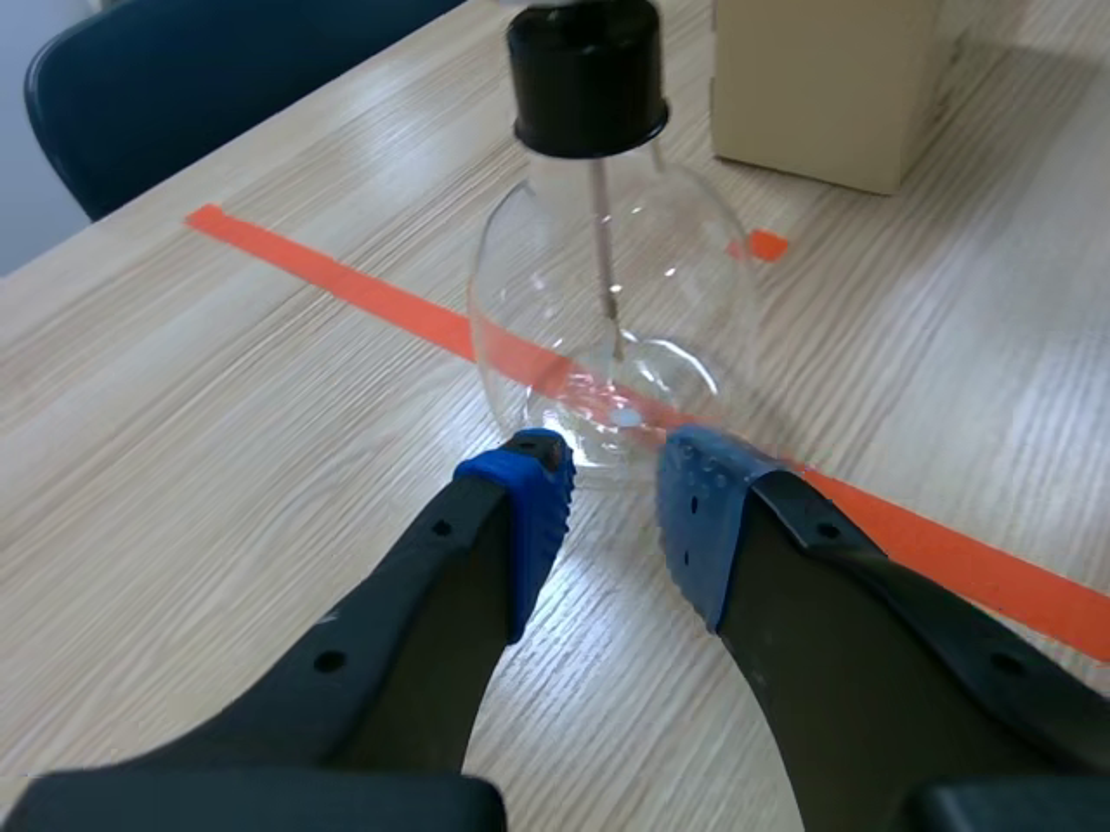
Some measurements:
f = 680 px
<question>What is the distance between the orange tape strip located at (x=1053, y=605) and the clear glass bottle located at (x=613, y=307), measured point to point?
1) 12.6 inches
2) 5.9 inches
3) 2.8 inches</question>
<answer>2) 5.9 inches</answer>
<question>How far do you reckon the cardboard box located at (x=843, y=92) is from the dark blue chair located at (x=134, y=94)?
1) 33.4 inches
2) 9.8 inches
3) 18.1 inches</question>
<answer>3) 18.1 inches</answer>
